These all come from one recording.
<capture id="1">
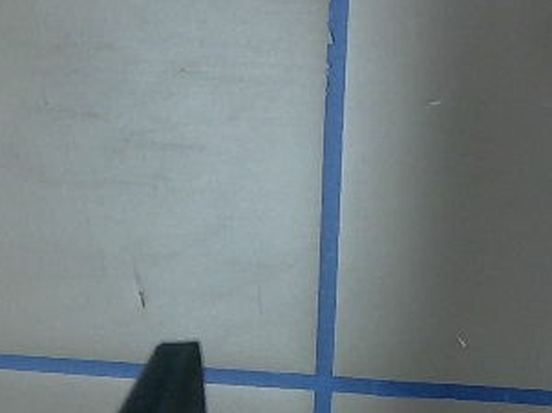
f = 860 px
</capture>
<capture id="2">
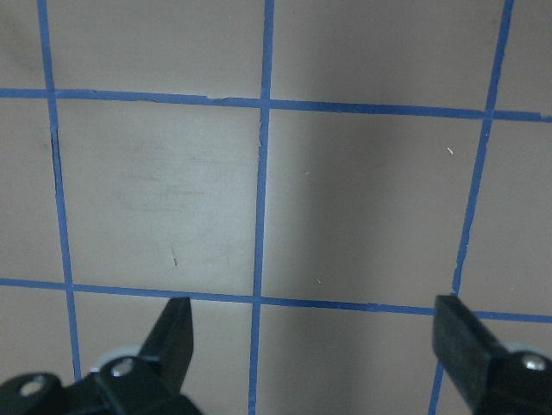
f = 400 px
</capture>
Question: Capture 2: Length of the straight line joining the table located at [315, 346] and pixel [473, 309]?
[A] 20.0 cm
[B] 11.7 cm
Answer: A

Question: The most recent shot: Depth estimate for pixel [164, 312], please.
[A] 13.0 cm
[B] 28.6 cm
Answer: A

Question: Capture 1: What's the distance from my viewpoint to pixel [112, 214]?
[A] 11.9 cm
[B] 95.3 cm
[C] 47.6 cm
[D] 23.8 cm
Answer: C

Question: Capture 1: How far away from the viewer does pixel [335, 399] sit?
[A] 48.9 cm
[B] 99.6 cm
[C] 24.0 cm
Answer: A

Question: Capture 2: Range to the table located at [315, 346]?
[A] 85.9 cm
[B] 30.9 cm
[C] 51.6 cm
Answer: C

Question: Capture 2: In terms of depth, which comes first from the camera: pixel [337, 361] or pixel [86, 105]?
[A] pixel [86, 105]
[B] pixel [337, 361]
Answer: A

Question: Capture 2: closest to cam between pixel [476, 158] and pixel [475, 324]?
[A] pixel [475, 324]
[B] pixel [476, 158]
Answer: A

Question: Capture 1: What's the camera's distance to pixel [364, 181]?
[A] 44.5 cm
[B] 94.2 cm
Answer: A

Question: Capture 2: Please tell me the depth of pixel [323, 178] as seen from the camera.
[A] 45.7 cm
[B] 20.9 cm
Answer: A

